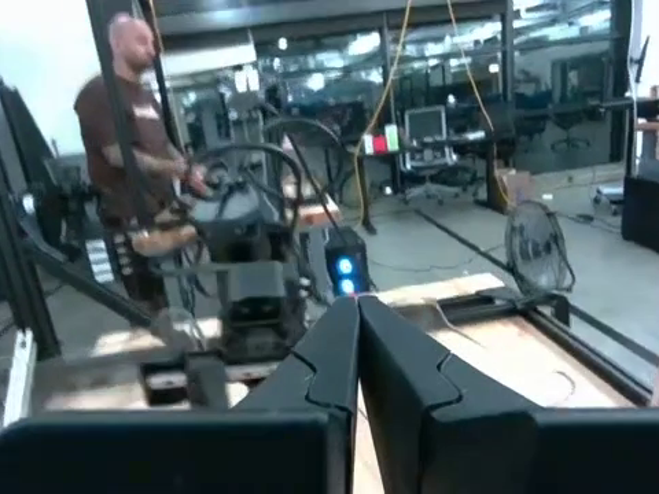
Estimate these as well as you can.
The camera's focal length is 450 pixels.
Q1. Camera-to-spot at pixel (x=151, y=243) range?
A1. about 1.60m

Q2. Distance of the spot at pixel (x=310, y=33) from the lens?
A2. about 3.99m

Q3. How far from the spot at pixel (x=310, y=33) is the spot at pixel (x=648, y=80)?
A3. about 2.93m

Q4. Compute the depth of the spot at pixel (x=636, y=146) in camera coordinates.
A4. about 3.60m

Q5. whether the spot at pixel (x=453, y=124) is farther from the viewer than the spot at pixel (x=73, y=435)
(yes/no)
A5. yes

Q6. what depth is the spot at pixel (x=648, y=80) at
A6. about 3.78m

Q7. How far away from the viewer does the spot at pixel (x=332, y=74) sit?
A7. about 4.07m

